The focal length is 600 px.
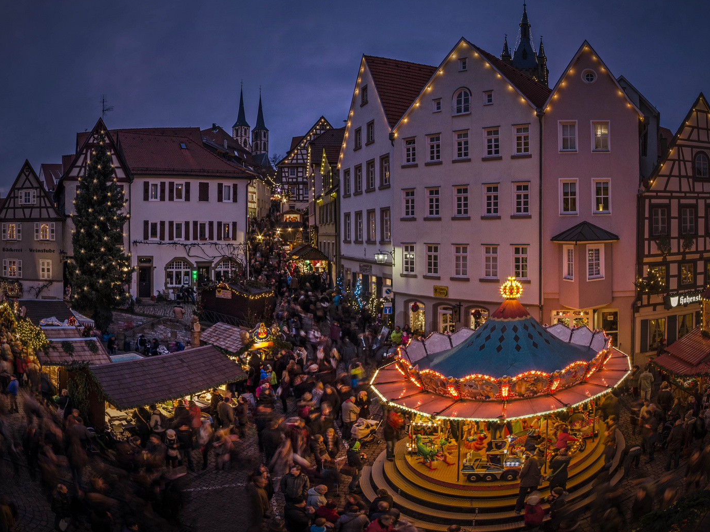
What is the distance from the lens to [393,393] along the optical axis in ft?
42.5

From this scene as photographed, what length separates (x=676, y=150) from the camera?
2474cm

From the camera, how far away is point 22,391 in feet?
56.9

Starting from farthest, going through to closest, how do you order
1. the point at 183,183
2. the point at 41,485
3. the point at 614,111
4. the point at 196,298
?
the point at 183,183 → the point at 196,298 → the point at 614,111 → the point at 41,485

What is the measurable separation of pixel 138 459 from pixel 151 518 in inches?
55.0

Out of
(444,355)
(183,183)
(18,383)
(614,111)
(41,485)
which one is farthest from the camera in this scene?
(183,183)

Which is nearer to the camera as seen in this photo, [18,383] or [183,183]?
[18,383]

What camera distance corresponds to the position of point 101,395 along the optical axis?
13.8 meters

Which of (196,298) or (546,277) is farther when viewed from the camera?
(196,298)

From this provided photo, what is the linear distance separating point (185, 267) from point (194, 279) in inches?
38.7

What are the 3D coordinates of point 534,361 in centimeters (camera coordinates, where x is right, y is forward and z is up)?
(369, 1230, -198)

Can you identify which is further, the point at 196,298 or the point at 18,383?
the point at 196,298

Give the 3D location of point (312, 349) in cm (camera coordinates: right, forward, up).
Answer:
(-153, 2160, -301)

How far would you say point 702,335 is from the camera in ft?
56.1

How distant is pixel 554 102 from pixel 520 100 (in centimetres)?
131

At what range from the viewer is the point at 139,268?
38419 millimetres

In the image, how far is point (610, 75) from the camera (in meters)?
23.6

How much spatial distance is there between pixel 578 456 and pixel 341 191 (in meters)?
25.6

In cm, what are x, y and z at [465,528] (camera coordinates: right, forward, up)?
(201, 1091, -478)

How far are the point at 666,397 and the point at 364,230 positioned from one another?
19.2 meters

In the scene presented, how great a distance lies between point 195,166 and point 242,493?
3054 centimetres

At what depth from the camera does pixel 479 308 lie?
25.3 metres

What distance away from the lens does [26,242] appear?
39142 mm
